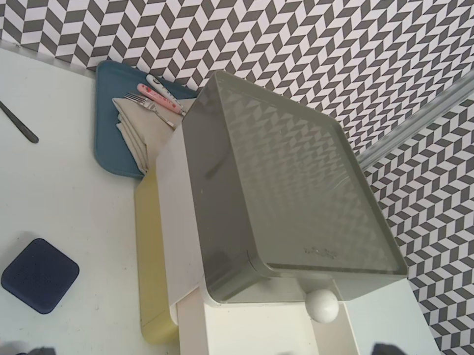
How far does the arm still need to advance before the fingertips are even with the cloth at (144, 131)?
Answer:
0.397 m
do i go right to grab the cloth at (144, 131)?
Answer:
No
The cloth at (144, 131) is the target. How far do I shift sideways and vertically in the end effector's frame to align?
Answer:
0.075 m left, 0.089 m down
